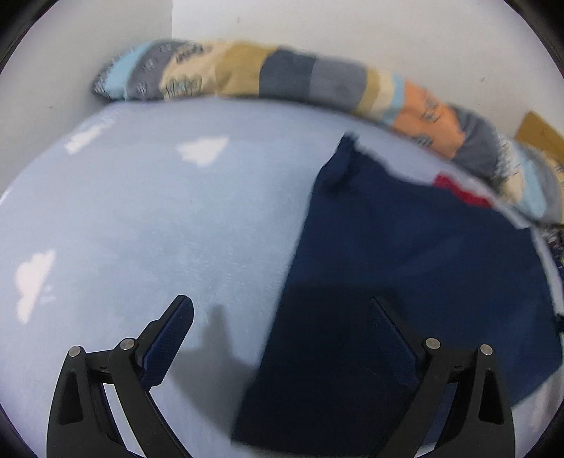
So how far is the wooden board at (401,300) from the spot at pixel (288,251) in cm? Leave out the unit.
not in view
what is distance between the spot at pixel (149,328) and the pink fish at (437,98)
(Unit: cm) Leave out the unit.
not found
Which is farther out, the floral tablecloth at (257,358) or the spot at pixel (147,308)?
can't see any floral tablecloth
Check whether the camera can see a bed. (Y/N)
Y
